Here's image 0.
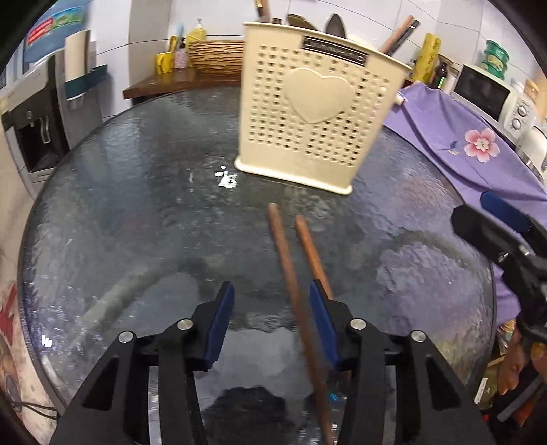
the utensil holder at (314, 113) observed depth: 15.8cm
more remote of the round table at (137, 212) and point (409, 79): point (409, 79)
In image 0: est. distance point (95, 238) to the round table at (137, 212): 4.9cm
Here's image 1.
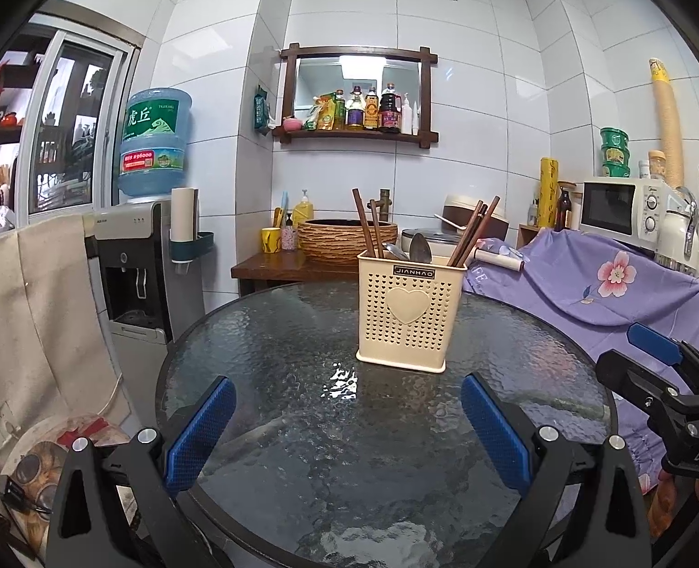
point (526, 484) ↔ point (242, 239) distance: 109.1cm
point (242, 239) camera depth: 101.4cm
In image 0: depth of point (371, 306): 14.4cm
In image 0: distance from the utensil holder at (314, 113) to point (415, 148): 44.0cm
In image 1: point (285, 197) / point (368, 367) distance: 107.1cm
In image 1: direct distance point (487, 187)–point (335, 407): 132.7cm
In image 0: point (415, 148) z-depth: 42.3cm
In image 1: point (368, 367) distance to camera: 39.0cm
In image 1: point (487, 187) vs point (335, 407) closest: point (335, 407)
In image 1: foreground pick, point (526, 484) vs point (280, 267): point (526, 484)
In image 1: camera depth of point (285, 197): 126.3cm
